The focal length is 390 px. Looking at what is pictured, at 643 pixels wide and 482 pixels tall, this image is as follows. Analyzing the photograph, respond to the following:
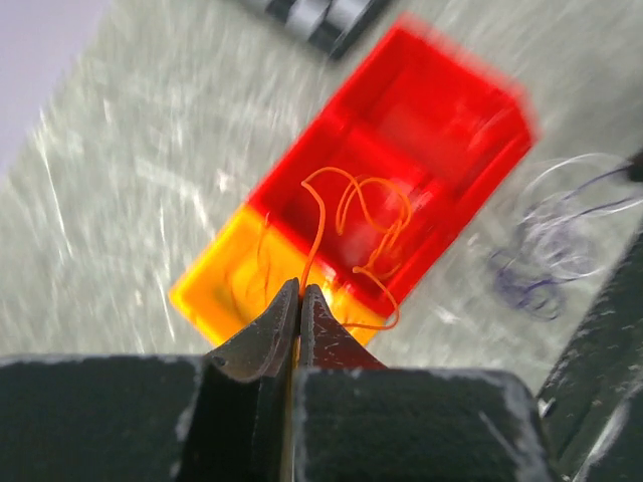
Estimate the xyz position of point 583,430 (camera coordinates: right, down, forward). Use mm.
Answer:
(260, 185, 384)

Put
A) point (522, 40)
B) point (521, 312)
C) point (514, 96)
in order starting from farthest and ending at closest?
point (522, 40) → point (521, 312) → point (514, 96)

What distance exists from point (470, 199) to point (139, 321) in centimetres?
40.4

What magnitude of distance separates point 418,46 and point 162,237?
0.361m

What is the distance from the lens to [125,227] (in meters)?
0.493

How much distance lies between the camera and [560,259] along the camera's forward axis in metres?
0.406

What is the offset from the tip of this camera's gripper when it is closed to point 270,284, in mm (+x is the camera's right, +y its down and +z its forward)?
(-51, 29, 302)

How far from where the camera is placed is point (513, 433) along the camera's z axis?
3.1 centimetres

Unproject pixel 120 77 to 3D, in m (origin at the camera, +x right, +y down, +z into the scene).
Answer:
(-0.266, -0.220, 0.518)

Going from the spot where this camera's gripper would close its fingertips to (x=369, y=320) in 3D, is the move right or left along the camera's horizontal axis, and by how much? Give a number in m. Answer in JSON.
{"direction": "right", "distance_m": 0.054}

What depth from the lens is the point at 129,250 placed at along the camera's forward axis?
1.603 ft

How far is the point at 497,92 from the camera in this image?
1.193 ft

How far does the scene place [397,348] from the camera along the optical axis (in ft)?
1.389

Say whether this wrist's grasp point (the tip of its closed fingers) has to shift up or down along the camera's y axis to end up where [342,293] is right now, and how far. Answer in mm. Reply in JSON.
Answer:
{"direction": "down", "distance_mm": 28}

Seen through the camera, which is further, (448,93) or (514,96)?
(448,93)

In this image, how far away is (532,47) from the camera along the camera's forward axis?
1.419ft

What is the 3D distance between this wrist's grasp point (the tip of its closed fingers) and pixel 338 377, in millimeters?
116

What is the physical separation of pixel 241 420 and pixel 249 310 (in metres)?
0.411

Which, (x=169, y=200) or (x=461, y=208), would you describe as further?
(x=169, y=200)

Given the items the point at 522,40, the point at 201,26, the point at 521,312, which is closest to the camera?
the point at 521,312

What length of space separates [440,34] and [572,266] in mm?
296

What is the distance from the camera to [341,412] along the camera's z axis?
0.104 feet

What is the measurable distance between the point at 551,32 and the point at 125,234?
55.2 centimetres

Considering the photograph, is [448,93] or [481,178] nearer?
[481,178]

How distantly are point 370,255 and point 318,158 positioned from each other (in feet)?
0.397

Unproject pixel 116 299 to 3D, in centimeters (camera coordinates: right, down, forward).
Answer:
(-25.3, 7.0, 48.5)

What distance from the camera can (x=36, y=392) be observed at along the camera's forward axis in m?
0.032
